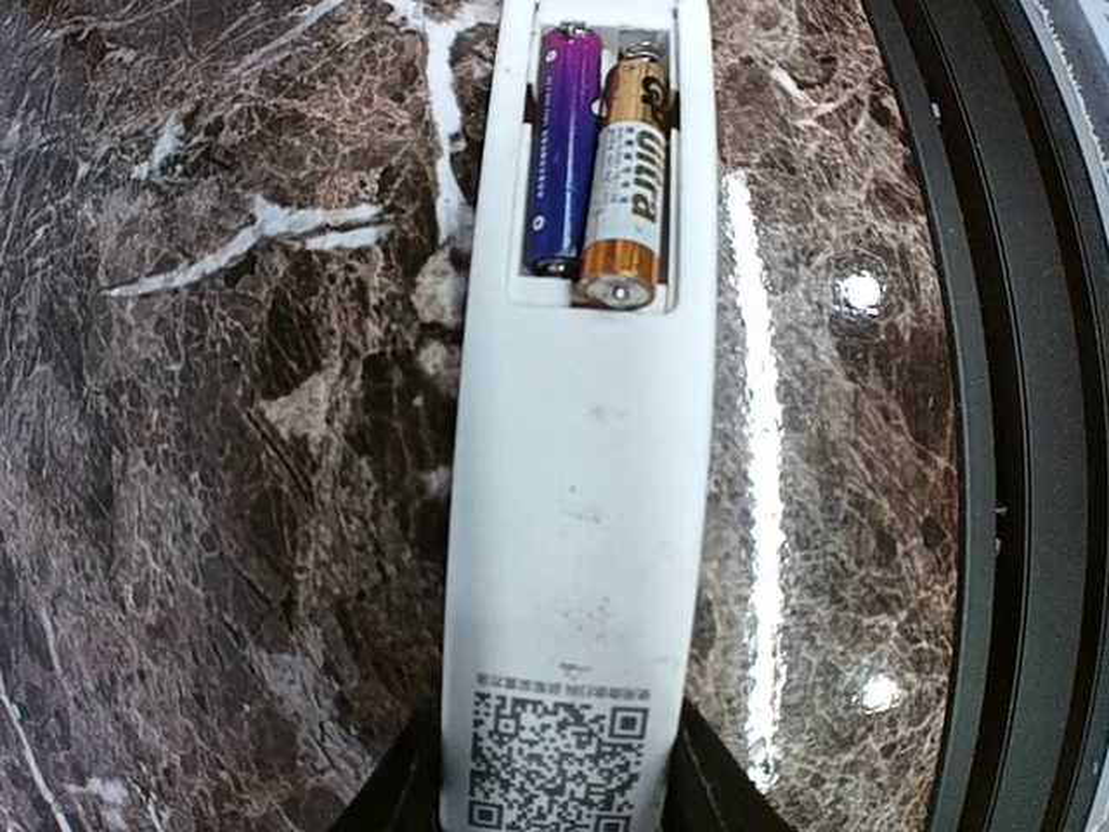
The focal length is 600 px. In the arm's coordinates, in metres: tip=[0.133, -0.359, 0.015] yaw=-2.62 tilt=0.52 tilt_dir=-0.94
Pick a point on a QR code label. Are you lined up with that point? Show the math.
QR code label: at (551, 763)
Where the gripper would land: (553, 733)
Gap right in the picture ≈ 0.001 m
Gap up in the picture ≈ 0.002 m
Picture right, in the arm's axes = (cos(yaw), sin(yaw)) = (cos(-2.62), sin(-2.62)) = (-0.867, -0.498)
Picture up, in the arm's axes = (-sin(yaw), cos(yaw)) = (0.498, -0.867)
Move = gap right * picture right + gap up * picture up = 0.001 * (-0.867, -0.498) + 0.002 * (0.498, -0.867) = (0.000, -0.002) m
New position = tip + move = (0.133, -0.359) + (0.000, -0.002) = (0.133, -0.361) m
Distance to move = sqrt(0.000^2 + (-0.002)^2) = 0.002 m
Lined up (within 0.02 m)? 0.002 < 0.02, so yes
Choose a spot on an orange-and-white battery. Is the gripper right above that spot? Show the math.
Orange-and-white battery: at (621, 264)
Where the gripper would land: (553, 733)
Gap right in the picture ≈ 0.011 m
Gap up in the picture ≈ 0.072 m
Picture right, in the arm's axes = (cos(yaw), sin(yaw)) = (cos(-2.62), sin(-2.62)) = (-0.867, -0.498)
Picture up, in the arm's axes = (-sin(yaw), cos(yaw)) = (0.498, -0.867)
Move = gap right * picture right + gap up * picture up = 0.011 * (-0.867, -0.498) + 0.072 * (0.498, -0.867) = (0.026, -0.068) m
New position = tip + move = (0.133, -0.359) + (0.026, -0.068) = (0.159, -0.427) m
Distance to move = sqrt(0.026^2 + (-0.068)^2) = 0.073 m
Lined up (within 0.02 m)? 0.073 >= 0.02, so no
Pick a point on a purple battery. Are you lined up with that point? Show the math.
Purple battery: at (560, 177)
Where the gripper would land: (553, 733)
Gap right in the picture ≈ 0.003 m
Gap up in the picture ≈ 0.087 m
Picture right, in the arm's axes = (cos(yaw), sin(yaw)) = (cos(-2.62), sin(-2.62)) = (-0.867, -0.498)
Picture up, in the arm's axes = (-sin(yaw), cos(yaw)) = (0.498, -0.867)
Move = gap right * picture right + gap up * picture up = 0.003 * (-0.867, -0.498) + 0.087 * (0.498, -0.867) = (0.041, -0.077) m
New position = tip + move = (0.133, -0.359) + (0.041, -0.077) = (0.174, -0.436) m
Distance to move = sqrt(0.041^2 + (-0.077)^2) = 0.087 m
Lined up (within 0.02 m)? 0.087 >= 0.02, so no
